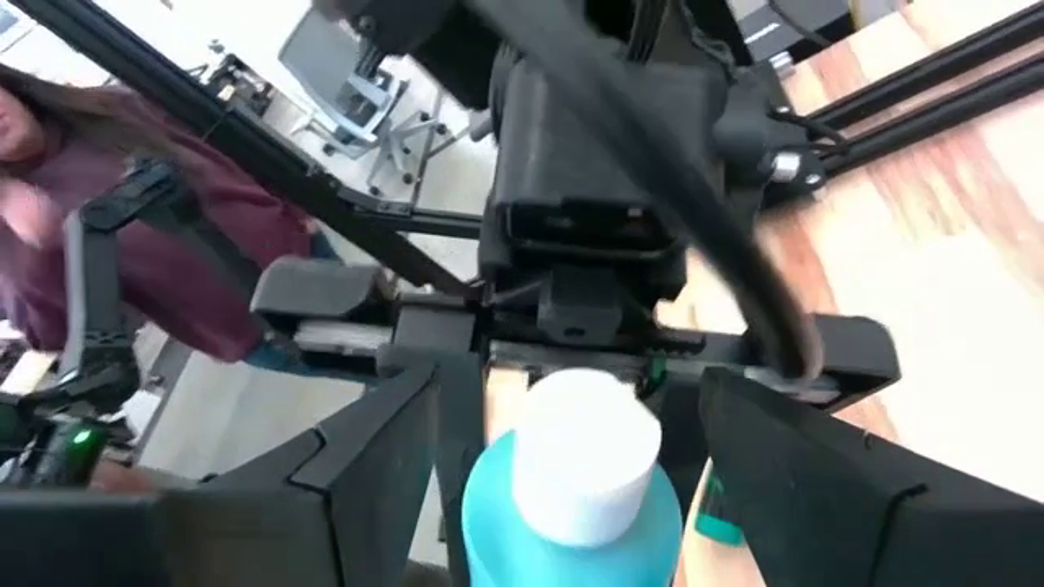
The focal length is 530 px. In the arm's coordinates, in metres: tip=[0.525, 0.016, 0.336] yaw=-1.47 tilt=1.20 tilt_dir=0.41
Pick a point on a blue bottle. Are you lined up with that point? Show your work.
Blue bottle: at (571, 503)
Where the gripper would land if it went straight down: (572, 386)
Offset right in the picture ≈ -0.001 m
Offset up in the picture ≈ -0.025 m
Picture right, in the arm's axes = (cos(yaw), sin(yaw)) = (cos(-1.47), sin(-1.47)) = (0.101, -0.995)
Picture up, in the arm's axes = (-sin(yaw), cos(yaw)) = (0.995, 0.101)
Move = offset right × picture right + offset up × picture up = -0.001 × (0.101, -0.995) + (-0.025) × (0.995, 0.101) = (-0.025, -0.002) m
Target = tip + move = (0.525, 0.016) + (-0.025, -0.002) = (0.500, 0.014) m
Distance to move = √((-0.025)² + (-0.002)²) = 0.025 m
Lined up (within 0.02 m)? 0.025 ≥ 0.02, so no
